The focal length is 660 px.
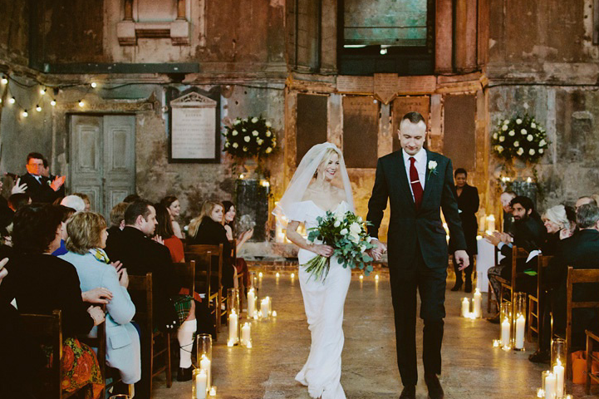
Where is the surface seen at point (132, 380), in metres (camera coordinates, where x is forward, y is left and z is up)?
(4.36, 1.08, -1.17)

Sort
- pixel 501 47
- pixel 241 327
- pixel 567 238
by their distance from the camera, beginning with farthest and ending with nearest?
pixel 501 47 > pixel 241 327 > pixel 567 238

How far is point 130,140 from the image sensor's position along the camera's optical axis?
42.8ft

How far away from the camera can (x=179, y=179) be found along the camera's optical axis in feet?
41.4

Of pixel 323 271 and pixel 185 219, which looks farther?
pixel 185 219

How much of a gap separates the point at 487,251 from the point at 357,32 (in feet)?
21.6

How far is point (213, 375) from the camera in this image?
18.1ft

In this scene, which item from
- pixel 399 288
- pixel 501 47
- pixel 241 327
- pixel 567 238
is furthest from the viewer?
pixel 501 47

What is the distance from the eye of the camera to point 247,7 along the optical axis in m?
12.5

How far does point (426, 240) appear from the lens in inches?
182

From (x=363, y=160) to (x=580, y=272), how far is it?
851 cm

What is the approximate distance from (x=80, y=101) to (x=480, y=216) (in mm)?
7987

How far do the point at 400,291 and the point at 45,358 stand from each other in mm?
2433

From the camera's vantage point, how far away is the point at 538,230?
7139 mm

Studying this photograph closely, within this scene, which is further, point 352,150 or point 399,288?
point 352,150

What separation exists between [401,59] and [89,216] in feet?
34.3

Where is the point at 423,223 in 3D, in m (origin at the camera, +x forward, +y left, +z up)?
(4.63, -0.88, -0.17)

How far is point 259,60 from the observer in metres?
12.5

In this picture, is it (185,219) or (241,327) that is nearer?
(241,327)

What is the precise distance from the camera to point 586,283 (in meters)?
5.14

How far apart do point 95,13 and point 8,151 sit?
325 cm

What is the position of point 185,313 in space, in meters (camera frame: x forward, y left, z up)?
(5.46, 0.93, -0.93)

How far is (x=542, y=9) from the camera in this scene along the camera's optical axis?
11975 mm
